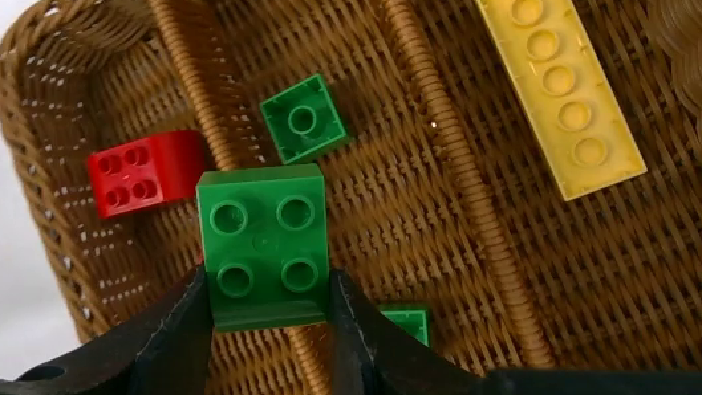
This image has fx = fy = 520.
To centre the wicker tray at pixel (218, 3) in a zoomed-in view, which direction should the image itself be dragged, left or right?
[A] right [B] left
[A] right
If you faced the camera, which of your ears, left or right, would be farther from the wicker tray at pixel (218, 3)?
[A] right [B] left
[B] left
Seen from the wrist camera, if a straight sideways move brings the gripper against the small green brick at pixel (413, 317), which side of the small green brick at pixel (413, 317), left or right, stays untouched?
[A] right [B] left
[A] right
